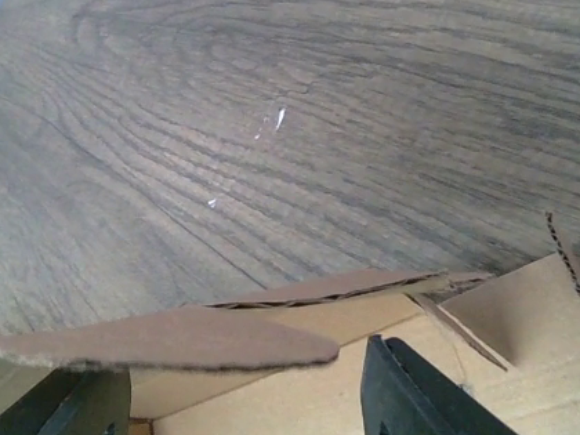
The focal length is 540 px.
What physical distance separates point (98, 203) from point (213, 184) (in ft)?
0.38

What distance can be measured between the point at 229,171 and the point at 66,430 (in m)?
0.25

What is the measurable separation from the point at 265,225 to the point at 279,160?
36 mm

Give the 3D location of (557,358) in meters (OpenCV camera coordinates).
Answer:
(0.091, 0.048, 0.198)

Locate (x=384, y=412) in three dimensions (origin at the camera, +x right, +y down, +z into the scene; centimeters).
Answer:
(1.4, 2.9, 8.6)

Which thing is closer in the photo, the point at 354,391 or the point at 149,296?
the point at 354,391

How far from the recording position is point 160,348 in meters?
0.08

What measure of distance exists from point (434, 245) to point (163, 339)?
6.68 inches

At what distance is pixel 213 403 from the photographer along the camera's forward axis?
0.926 ft

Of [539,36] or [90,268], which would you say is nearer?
[539,36]

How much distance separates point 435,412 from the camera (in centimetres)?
6.9

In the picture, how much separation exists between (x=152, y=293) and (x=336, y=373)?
0.14 m

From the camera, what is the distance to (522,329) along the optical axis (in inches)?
8.11

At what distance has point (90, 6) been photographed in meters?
0.46

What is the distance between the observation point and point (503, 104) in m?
0.23

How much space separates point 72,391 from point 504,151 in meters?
0.20

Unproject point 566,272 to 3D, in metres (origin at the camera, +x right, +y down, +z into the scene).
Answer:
(0.097, 0.019, 0.201)

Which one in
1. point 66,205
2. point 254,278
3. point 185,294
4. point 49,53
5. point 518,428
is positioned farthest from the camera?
point 49,53

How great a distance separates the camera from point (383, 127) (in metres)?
0.26

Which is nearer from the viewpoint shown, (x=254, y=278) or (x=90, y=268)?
(x=254, y=278)

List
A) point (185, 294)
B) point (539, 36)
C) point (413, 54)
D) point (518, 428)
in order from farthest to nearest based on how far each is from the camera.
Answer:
point (185, 294) > point (413, 54) > point (539, 36) > point (518, 428)

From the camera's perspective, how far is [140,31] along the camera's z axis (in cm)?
40.0

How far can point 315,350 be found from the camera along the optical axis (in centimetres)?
8.6
